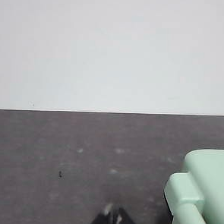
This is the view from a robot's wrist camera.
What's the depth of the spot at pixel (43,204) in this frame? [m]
0.404

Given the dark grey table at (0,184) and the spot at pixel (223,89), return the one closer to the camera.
dark grey table at (0,184)

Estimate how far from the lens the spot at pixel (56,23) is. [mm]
672

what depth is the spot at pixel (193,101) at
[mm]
759

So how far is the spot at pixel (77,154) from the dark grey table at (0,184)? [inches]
5.2

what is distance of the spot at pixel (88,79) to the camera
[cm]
71.5

